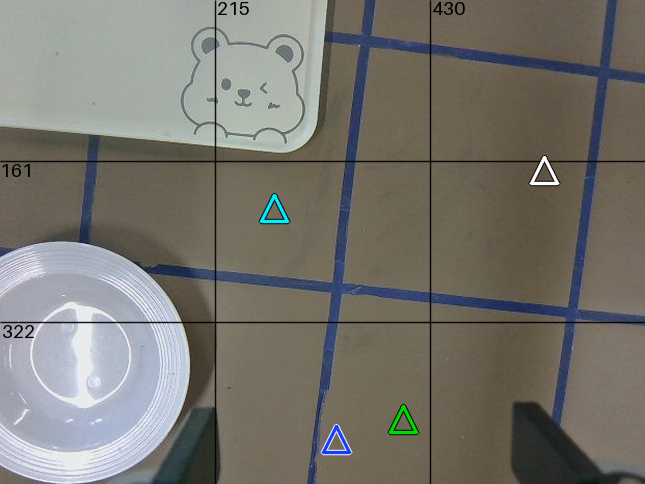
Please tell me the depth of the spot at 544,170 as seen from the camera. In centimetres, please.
around 47.4 cm
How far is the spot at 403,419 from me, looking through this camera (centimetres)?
around 48.7 cm
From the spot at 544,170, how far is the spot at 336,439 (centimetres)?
around 33.9 cm
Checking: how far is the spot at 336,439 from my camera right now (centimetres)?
around 48.6 cm
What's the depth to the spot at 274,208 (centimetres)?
around 46.9 cm
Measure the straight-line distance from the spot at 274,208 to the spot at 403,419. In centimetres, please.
around 24.8 cm
